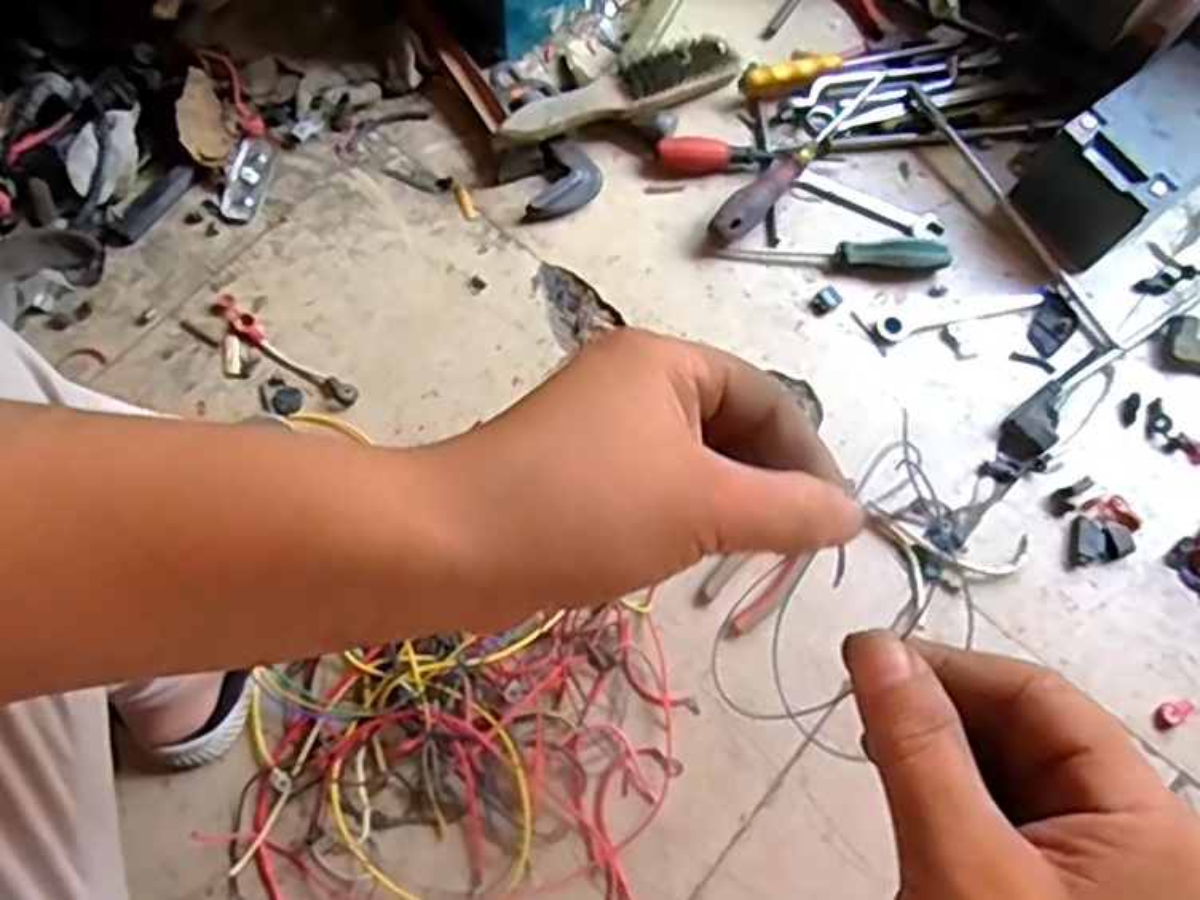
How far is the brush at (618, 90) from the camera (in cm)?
82.2
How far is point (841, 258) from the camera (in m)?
0.798
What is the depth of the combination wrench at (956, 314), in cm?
80.5
